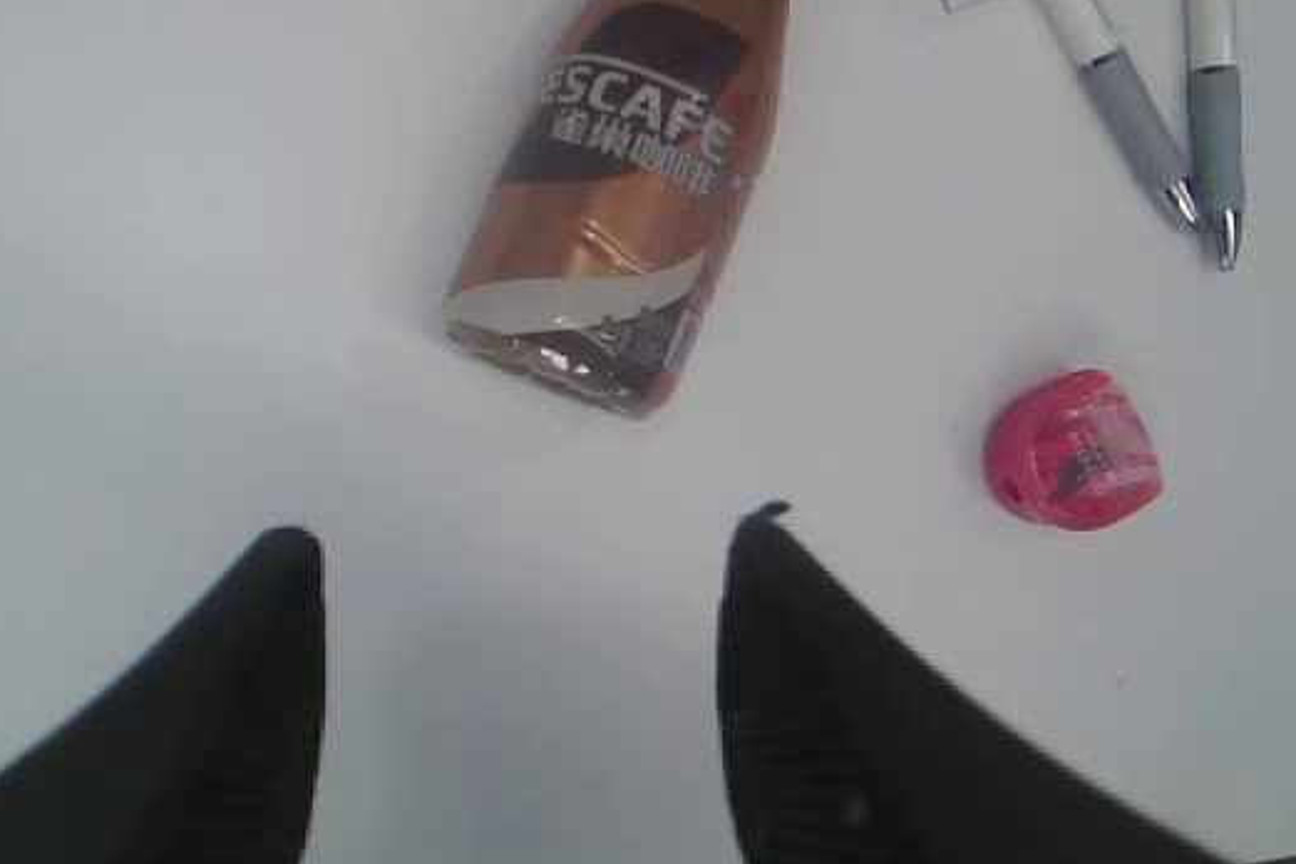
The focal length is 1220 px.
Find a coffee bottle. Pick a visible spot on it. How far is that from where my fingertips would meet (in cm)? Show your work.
Where the fingertips would meet: pixel (526, 613), depth ≈ 12.0 cm
Coffee bottle: pixel (649, 184), depth ≈ 26.4 cm
Forward = object depth − fingertip depth = 26.4 − 12.0 = 14.4 cm
Right of the fingertips ≈ 2.9 cm
Down from the fingertips ≈ -5.5 cm
Straight-line distance = √(forward² + right² + down²) = √(14.4² + 2.9² + (-5.5)²) = 15.7 cm
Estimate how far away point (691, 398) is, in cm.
32.2
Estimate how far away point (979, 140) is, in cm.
33.8
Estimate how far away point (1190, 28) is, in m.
0.347
